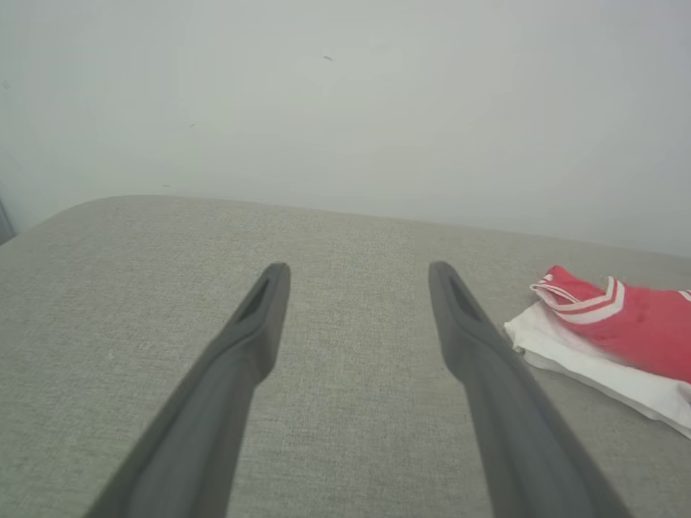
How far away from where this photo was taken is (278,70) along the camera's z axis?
1.624ft

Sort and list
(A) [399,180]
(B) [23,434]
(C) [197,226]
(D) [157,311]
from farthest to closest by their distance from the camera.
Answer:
1. (A) [399,180]
2. (C) [197,226]
3. (D) [157,311]
4. (B) [23,434]

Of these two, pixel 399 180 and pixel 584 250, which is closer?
pixel 584 250

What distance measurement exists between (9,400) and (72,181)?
0.558 metres

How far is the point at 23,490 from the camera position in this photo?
165mm

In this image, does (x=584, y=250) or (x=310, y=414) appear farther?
(x=584, y=250)

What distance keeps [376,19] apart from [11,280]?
1.577 feet

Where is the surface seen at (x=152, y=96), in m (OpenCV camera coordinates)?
(-0.288, -0.244, 0.533)

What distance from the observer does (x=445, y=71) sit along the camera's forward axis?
18.57 inches

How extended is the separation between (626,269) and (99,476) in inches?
18.39

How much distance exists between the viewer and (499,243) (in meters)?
0.386

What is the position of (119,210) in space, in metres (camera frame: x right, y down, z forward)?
(-0.249, -0.054, 0.400)

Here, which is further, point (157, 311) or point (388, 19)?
point (388, 19)

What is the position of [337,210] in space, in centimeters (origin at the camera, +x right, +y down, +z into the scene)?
(-1.3, -8.3, 60.2)

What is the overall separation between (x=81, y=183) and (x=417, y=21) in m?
0.608

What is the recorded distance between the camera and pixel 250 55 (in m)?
0.488

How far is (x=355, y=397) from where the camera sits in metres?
0.209

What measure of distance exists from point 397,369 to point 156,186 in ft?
1.843

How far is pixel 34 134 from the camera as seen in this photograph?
1.919 ft

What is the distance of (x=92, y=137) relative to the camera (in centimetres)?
57.8

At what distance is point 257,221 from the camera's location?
1.266 ft

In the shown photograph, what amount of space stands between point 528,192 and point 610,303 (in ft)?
1.173

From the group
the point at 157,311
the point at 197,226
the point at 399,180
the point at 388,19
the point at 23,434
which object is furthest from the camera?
the point at 399,180
